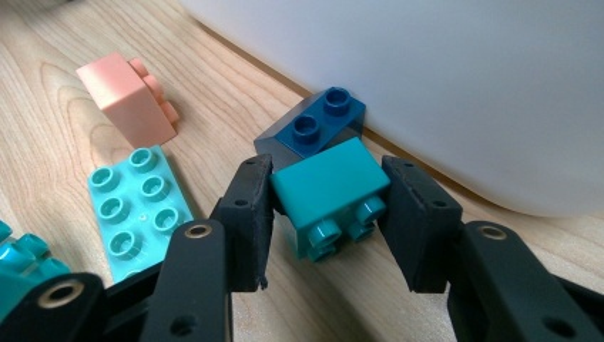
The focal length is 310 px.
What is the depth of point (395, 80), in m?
0.096
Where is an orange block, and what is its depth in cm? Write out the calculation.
Location: (124, 89)
Edge pixels: (107, 116), (156, 81)
Apparent size = √((156 − 107)² + (116 − 81)²) = 60 px
Actual size ≈ 2.4 cm
Depth = focal length × actual size / apparent size = 310 × 2.4 / 60 = 12.4 cm
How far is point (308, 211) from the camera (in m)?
0.076
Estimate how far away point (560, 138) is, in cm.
7.3
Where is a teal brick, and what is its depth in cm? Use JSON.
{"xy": [141, 208], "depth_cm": 11.6}
